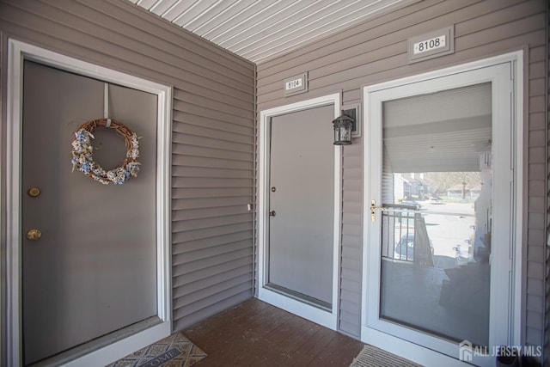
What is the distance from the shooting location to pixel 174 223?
2.43 metres

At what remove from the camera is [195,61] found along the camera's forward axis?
2.56 metres

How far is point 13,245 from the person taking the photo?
1.61 metres

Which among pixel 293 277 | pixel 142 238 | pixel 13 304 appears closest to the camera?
pixel 13 304

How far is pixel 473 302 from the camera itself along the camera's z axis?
1.86 meters

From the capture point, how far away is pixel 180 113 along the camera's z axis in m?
2.46

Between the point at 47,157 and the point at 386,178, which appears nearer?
the point at 47,157

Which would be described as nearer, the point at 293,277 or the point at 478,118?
the point at 478,118

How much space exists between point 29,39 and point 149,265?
1.81 meters

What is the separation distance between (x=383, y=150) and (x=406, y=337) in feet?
4.95

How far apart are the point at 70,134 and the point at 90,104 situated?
0.27 metres

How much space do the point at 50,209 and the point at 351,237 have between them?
2.32m

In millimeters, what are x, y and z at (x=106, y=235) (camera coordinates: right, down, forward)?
(-1320, 403, 2057)

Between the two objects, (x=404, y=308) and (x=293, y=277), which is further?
(x=293, y=277)

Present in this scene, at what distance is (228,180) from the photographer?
287 cm

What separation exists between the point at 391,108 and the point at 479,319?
168 cm

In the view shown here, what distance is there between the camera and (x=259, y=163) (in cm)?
311

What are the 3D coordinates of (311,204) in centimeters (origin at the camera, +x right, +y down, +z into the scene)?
(38, 22, 276)

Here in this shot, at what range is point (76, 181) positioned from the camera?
190 cm

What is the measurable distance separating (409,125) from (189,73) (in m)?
2.03

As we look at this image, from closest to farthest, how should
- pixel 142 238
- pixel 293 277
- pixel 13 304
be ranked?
1. pixel 13 304
2. pixel 142 238
3. pixel 293 277

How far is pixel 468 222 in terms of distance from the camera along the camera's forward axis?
6.12 feet

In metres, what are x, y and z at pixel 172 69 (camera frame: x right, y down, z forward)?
(-0.93, -1.03, 2.38)
